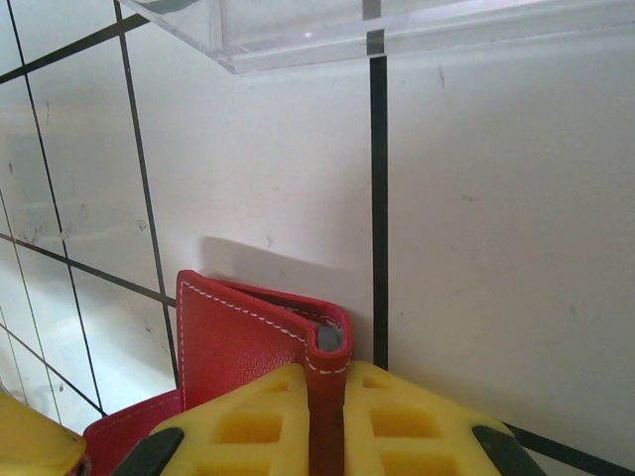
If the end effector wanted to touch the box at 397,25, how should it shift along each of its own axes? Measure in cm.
The box at 397,25 is 1.3 centimetres to the right, 7.6 centimetres up and 1.7 centimetres forward.
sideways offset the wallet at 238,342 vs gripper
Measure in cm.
2.4 centimetres to the left, roughly.
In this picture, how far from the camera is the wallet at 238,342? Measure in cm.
10.8 centimetres from the camera.
